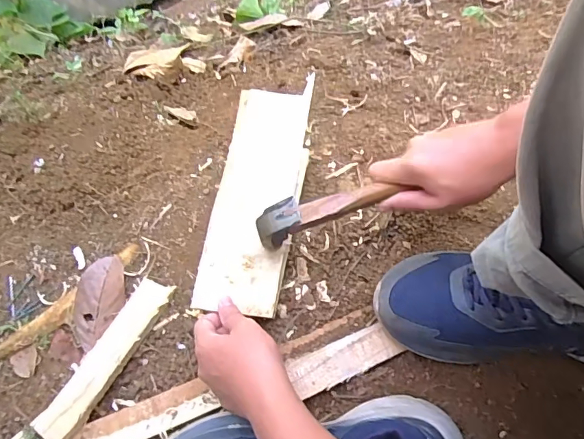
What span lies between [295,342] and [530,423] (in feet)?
0.83

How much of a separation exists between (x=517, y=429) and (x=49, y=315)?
52.4 centimetres

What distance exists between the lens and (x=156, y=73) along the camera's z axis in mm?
872

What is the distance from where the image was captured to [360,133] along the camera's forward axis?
0.61 m

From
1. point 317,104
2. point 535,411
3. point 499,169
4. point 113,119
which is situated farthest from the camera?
point 113,119

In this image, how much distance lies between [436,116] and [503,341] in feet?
1.06

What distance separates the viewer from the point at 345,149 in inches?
23.23

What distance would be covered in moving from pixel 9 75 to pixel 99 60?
0.19 metres

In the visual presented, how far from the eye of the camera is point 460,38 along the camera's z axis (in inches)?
30.77

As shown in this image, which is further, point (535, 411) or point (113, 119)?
point (113, 119)

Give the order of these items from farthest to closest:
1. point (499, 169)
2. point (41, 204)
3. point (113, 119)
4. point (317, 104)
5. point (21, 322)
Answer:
point (113, 119) > point (317, 104) > point (41, 204) > point (21, 322) > point (499, 169)

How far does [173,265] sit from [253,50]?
0.55 metres

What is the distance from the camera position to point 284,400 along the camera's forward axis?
36.3cm

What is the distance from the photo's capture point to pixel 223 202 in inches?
20.49

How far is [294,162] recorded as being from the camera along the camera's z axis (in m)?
0.54

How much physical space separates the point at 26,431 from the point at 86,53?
1.14 meters

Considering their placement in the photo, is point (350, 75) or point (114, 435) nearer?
point (114, 435)

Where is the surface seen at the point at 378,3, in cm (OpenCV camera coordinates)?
(20.6, -51.3, 107.7)

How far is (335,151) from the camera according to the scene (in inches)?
23.17

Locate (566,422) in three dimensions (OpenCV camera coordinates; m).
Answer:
(0.279, 0.206, 0.461)

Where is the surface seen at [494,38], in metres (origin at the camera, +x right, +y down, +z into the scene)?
(0.334, -0.299, 0.748)

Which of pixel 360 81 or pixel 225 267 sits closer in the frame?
pixel 225 267

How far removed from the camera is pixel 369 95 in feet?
2.19
